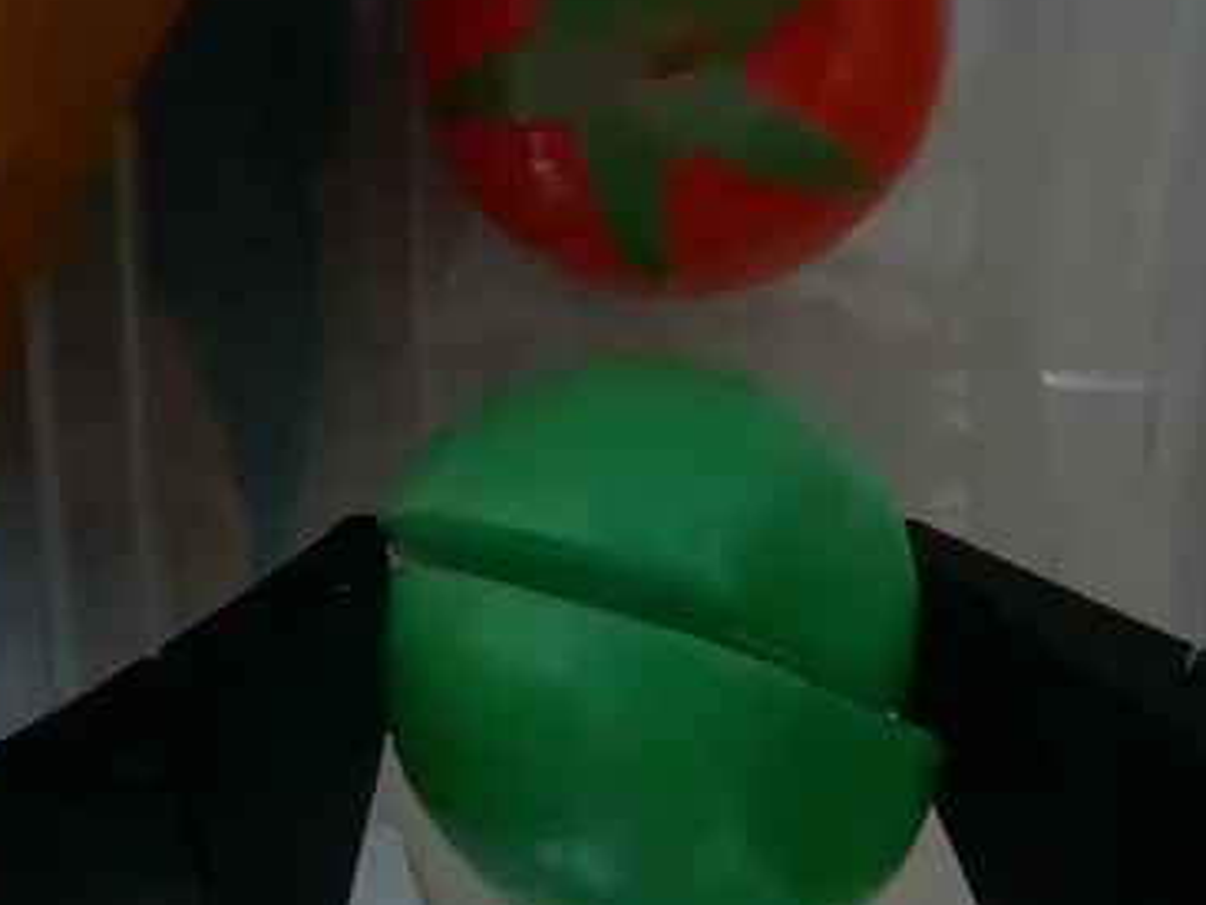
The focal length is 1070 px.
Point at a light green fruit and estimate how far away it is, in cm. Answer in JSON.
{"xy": [655, 655], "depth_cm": 7.8}
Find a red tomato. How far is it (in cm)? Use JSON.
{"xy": [682, 31], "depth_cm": 9.5}
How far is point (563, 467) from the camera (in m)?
0.086
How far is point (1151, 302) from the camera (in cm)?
14.2
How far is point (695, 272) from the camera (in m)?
0.105
